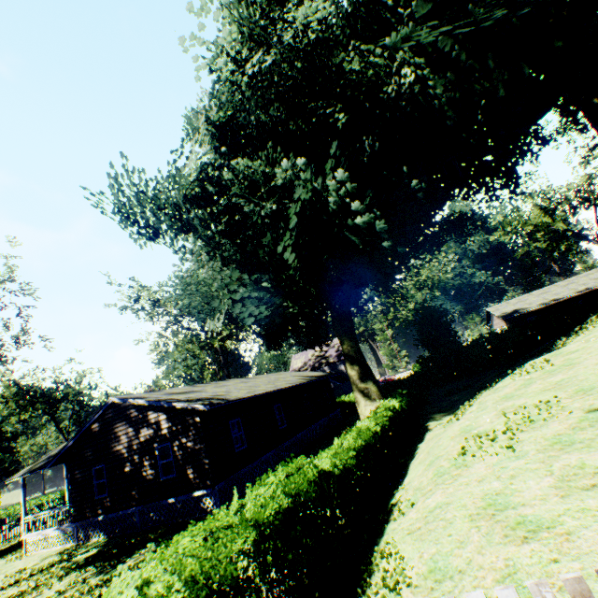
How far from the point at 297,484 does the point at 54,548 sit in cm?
2038

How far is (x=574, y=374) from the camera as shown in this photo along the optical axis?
8.41 meters

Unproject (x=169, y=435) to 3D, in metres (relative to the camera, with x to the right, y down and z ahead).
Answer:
(-6.50, 6.87, 15.01)

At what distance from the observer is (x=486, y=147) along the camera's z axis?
15.0m

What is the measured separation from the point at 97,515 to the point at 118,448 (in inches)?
146

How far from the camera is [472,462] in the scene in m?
6.61

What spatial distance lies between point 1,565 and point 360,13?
36234 millimetres

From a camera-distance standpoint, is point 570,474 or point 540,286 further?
point 540,286

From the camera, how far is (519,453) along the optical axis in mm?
5926

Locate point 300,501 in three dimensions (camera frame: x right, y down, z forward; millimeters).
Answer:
(28, 4099, 6059)

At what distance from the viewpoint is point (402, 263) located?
1719 centimetres

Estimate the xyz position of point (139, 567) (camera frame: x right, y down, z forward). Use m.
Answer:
(-5.42, 9.13, 10.16)

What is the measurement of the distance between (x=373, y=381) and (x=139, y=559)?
1458cm

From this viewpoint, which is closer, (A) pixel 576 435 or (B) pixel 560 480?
(B) pixel 560 480

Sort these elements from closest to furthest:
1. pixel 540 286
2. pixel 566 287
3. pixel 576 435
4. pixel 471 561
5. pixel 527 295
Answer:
pixel 471 561 → pixel 576 435 → pixel 566 287 → pixel 527 295 → pixel 540 286

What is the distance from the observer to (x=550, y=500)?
4.45m

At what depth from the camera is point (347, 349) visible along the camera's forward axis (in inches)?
824

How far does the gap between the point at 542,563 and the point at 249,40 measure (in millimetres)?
16634

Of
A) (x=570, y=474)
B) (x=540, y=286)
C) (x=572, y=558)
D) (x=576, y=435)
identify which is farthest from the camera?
(x=540, y=286)

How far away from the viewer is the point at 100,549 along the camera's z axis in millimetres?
13938

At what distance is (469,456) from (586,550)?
3630 millimetres

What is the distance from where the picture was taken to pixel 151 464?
15.2 meters

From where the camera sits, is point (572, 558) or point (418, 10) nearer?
point (572, 558)
